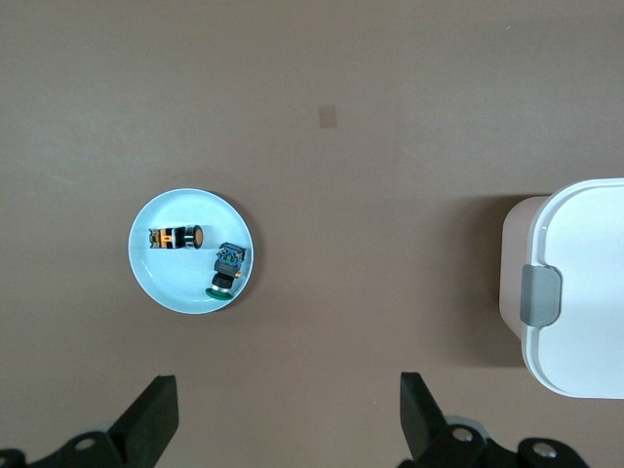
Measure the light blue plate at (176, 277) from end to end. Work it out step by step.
Real span ≈ 18.3 cm
Edges: (190, 189), (190, 313)
Span in pixels = 313 - 189 = 124 px
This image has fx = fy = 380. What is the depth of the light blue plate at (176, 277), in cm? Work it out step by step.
Distance from the camera = focal length * real span / span in pixels = 380 * 18.3 / 124 = 56.1 cm
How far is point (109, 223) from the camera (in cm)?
56.6
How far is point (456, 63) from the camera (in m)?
0.505
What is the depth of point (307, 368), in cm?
57.9
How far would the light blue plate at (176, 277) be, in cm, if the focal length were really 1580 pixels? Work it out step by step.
Distance from the camera = focal length * real span / span in pixels = 1580 * 18.3 / 124 = 233.2 cm
